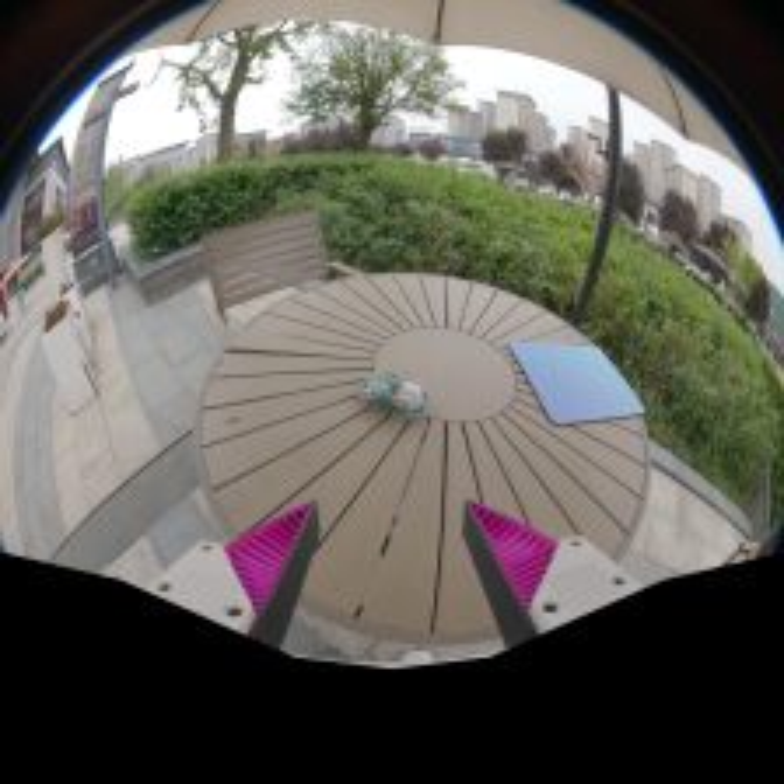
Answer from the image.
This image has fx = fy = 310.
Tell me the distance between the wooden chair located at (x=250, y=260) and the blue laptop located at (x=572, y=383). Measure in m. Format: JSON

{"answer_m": 1.061}

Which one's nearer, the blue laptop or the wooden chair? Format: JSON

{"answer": "blue laptop"}

